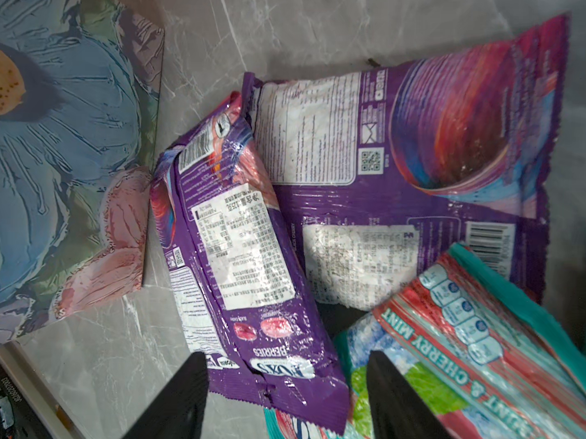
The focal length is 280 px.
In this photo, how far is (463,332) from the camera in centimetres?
12.4

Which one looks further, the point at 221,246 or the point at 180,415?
the point at 221,246

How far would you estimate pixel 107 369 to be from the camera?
0.28 metres

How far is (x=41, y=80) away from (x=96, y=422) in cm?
31.6

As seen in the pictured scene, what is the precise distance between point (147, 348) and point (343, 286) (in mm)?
203

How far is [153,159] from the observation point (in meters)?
0.22

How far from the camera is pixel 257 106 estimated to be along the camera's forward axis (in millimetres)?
164

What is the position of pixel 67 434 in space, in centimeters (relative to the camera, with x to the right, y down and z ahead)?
(-25.9, 23.1, 32.1)

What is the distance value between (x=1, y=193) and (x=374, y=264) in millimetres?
192

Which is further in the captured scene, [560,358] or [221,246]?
[221,246]

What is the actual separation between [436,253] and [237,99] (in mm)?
122

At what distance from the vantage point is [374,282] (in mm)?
148

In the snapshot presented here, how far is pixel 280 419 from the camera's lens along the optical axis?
182 mm

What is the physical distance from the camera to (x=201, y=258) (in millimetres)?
167

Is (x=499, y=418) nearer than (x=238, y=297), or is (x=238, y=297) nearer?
(x=499, y=418)

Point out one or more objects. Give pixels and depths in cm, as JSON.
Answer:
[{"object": "purple packet", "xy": [237, 247], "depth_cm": 14.8}, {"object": "teal packet", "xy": [477, 353], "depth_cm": 12.2}]

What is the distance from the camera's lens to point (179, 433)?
7.5cm

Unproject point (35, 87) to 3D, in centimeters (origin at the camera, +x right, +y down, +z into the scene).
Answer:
(-13.8, -6.6, 14.2)
